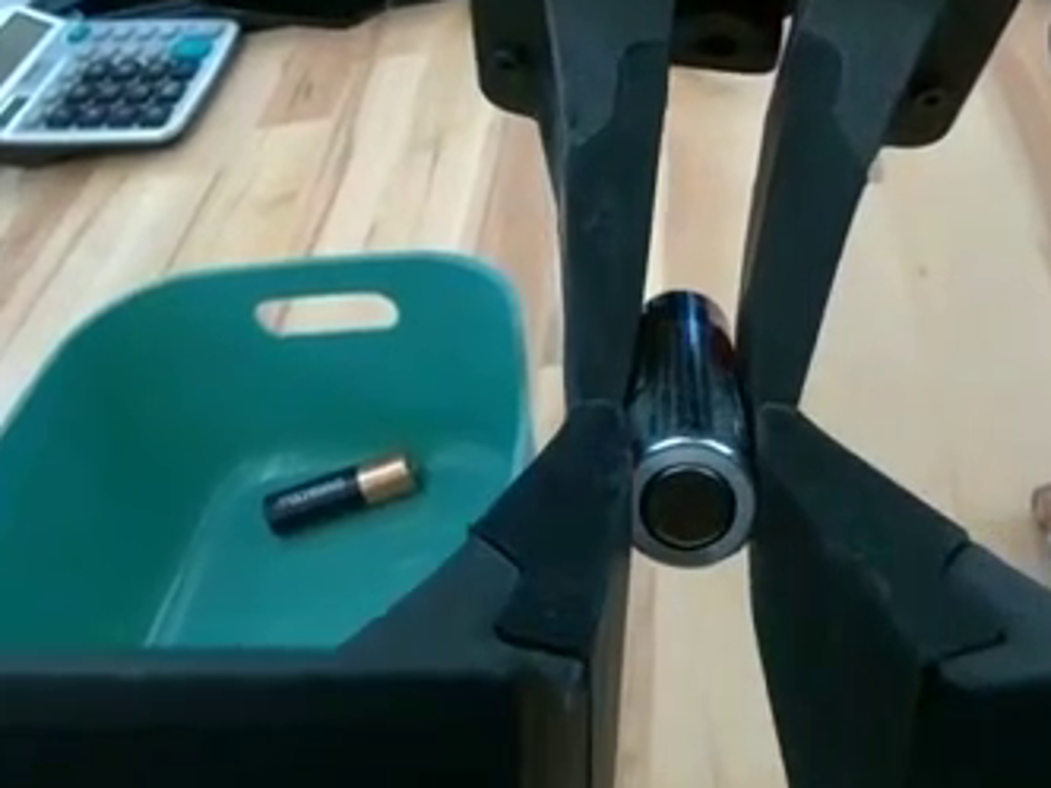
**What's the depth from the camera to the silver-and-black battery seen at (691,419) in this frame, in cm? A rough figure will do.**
10 cm

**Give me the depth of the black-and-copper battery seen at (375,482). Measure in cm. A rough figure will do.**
33 cm

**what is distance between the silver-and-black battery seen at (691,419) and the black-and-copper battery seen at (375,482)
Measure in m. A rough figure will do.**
0.24 m

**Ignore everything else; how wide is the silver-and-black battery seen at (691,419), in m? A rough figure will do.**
0.01 m

